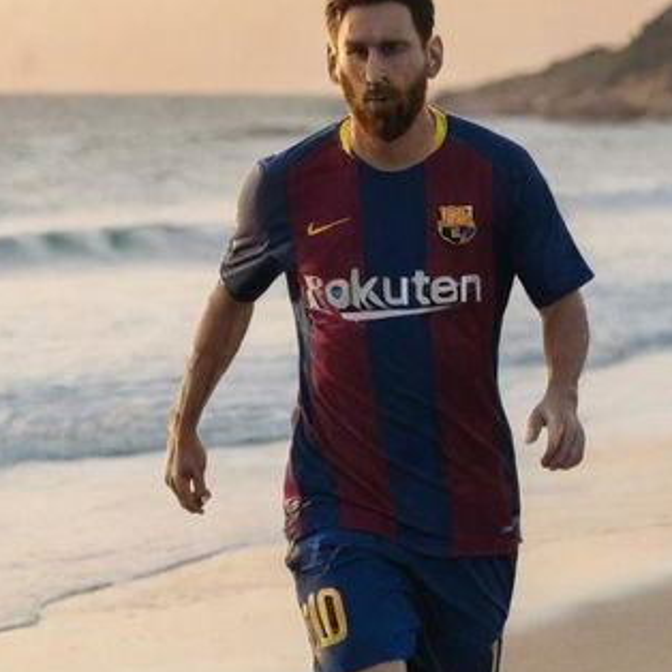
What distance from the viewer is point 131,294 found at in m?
23.7

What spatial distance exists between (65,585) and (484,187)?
4.53m

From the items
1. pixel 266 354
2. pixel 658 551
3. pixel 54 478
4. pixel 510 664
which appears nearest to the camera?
pixel 510 664

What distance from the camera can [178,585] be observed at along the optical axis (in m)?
8.66

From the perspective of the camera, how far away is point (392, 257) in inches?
176

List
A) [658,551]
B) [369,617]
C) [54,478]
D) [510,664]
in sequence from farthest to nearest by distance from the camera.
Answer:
1. [54,478]
2. [658,551]
3. [510,664]
4. [369,617]

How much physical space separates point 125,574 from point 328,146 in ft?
15.0

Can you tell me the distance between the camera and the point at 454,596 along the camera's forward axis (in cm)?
455

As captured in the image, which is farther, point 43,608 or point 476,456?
point 43,608

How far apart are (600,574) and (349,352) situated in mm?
4313

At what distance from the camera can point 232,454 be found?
39.7ft

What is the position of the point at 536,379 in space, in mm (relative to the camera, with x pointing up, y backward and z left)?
(-281, -15246, -1274)

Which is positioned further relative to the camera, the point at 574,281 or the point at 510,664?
the point at 510,664

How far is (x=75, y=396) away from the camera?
14.0 m

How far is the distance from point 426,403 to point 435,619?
1.42 ft

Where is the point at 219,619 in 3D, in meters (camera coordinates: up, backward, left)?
(-0.96, -8.05, 0.40)

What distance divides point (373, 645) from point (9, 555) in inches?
202

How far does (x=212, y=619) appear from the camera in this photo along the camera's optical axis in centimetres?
805

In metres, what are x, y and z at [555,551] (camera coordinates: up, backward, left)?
(-0.83, -9.16, -0.84)

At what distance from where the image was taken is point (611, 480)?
36.1 ft

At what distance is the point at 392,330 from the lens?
14.7 feet

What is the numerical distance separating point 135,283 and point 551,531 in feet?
53.0

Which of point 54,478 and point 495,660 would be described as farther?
point 54,478
